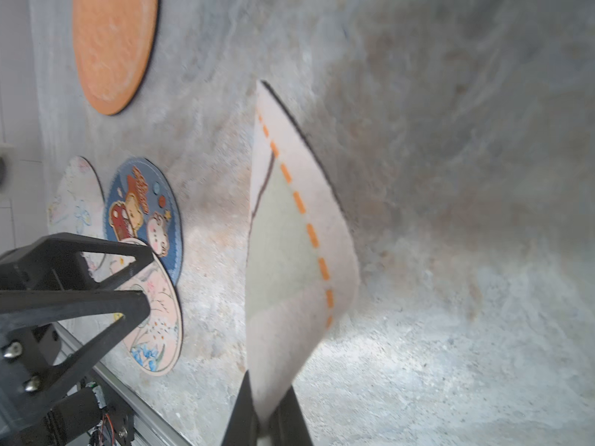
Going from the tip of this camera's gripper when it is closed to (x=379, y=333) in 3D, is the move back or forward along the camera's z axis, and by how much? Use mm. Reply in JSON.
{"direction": "forward", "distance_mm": 87}

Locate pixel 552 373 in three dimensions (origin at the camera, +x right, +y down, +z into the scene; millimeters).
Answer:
(128, 72, 142)

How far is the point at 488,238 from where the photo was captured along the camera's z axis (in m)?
0.150

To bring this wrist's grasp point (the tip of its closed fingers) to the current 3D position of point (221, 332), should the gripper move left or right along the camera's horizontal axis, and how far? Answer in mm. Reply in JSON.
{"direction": "left", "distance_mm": 71}

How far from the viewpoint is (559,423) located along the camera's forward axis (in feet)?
0.465

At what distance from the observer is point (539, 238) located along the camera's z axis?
5.54 inches

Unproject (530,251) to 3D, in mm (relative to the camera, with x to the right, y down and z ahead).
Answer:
(117, 14, 142)

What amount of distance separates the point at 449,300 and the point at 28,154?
0.801 metres

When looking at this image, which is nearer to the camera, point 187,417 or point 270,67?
point 270,67

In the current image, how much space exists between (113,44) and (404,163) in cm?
37.5

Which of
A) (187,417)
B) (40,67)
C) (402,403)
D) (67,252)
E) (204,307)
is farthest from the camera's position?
(40,67)

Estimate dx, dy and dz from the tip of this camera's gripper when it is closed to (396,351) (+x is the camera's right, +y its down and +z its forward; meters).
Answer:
(0.077, 0.027, 0.083)

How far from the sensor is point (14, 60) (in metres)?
0.467

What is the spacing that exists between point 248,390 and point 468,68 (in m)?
0.179

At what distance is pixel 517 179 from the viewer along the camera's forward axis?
0.469 feet

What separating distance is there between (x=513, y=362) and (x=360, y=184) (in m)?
0.123

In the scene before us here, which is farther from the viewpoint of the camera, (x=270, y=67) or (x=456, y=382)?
(x=270, y=67)

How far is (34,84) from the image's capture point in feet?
1.623

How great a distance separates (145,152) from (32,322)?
0.735 ft

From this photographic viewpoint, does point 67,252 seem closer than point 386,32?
No

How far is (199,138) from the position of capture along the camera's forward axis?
24.8 centimetres

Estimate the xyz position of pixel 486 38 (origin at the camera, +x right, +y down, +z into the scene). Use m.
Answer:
(0.095, -0.088, 0.145)

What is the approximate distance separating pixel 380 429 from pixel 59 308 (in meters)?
0.226

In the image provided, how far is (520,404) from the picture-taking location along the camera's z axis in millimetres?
148

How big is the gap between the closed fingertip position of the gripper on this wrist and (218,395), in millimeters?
224

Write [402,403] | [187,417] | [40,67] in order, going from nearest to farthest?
[402,403] < [187,417] < [40,67]

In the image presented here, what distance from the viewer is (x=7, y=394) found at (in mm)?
113
